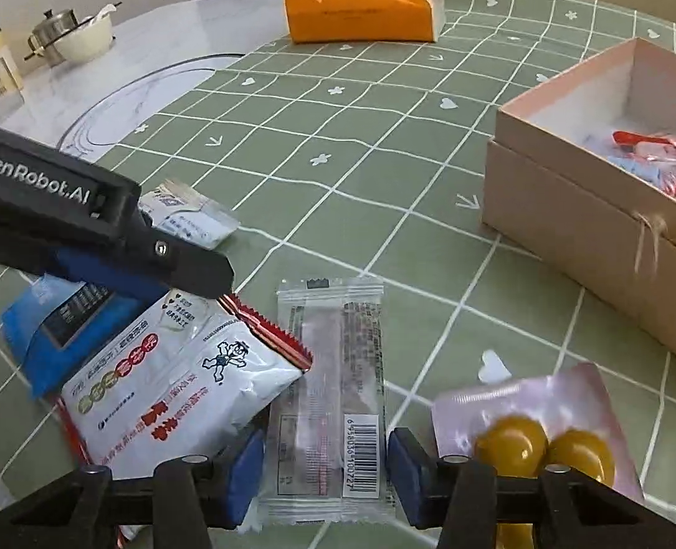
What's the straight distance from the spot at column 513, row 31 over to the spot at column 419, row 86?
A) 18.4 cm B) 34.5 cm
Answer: A
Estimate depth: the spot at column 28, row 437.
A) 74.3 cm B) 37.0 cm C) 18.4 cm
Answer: C
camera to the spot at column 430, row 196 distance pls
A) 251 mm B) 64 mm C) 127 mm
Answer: A
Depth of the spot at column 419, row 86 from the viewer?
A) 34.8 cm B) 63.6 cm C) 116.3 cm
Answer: A
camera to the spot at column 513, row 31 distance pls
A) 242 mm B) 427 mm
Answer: B
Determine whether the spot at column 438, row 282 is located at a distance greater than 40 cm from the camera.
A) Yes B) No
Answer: B
